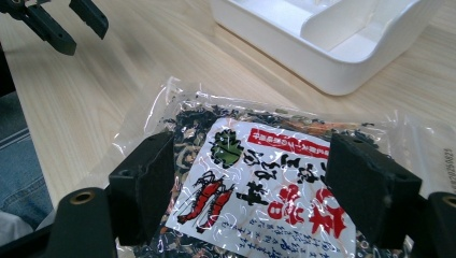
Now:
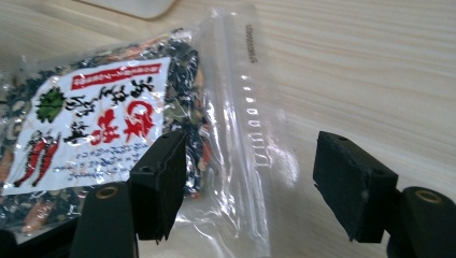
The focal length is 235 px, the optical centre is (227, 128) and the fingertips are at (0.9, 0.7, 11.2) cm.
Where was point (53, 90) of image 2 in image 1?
[228, 133]
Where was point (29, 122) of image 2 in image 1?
[202, 157]
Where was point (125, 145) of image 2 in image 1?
[310, 236]
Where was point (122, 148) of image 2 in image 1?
[306, 238]
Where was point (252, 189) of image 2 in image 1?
out of view
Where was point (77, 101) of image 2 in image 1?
[255, 157]
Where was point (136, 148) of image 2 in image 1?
[324, 247]
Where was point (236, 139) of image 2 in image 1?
out of view
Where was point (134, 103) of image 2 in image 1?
[326, 192]
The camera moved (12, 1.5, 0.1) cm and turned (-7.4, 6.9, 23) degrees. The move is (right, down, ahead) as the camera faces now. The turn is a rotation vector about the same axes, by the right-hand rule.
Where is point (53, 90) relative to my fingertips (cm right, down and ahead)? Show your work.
Match in image 1: (228, 133)
Lens distortion: small
Without the rotation = (228, 133) rotated by (7.4, -6.9, -23) degrees = (196, 108)
Shift in x = 196 - 53 = 143 px
Pixels from centre = 196 - 227 = -31 px
Depth = (focal length * move right - pixels from centre * move ahead) / shift = (235 * 12 - (-31) * 0.1) / 143 = (2820 - (-3.1)) / 143 = 2823.1 / 143 = 19.7 cm
Right of the camera: about -14.8 cm
Down from the camera: about -3.2 cm
Offset = (right, down, depth) - fingertips = (-14.8, -3.2, 19.7) - (0.9, 0.7, 11.2) = (-15.7, -3.9, 8.5) cm
Between the fingers? no
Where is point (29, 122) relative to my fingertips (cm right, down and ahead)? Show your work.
Match in image 1: (202, 157)
Lens distortion: small
Without the rotation = (202, 157) rotated by (7.4, -6.9, -23) degrees = (182, 141)
Shift in x = 182 - 29 = 153 px
Pixels from centre = 182 - 227 = -45 px
Depth = (focal length * move right - pixels from centre * move ahead) / shift = (235 * 12 - (-45) * 0.1) / 153 = (2820 - (-4.5)) / 153 = 2824.5 / 153 = 18.5 cm
Right of the camera: about -15.8 cm
Down from the camera: about -0.5 cm
Offset = (right, down, depth) - fingertips = (-15.8, -0.5, 18.5) - (0.9, 0.7, 11.2) = (-16.7, -1.2, 7.3) cm
Between the fingers? no
